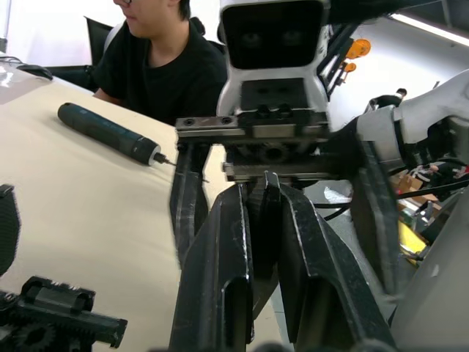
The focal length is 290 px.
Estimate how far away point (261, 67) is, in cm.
13.9
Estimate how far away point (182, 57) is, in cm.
83.5
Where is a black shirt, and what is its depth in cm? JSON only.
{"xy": [166, 68], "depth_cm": 83.8}
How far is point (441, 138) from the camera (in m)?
0.238
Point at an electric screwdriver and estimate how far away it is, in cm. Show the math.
Position in the image: (111, 133)
Edges: (58, 110), (167, 161)
Span in pixels = √((167 − 58)² + (161 − 110)²) = 120 px
Real span ≈ 19.5 cm
Depth = focal length × real span / span in pixels = 290 × 19.5 / 120 = 47.1 cm
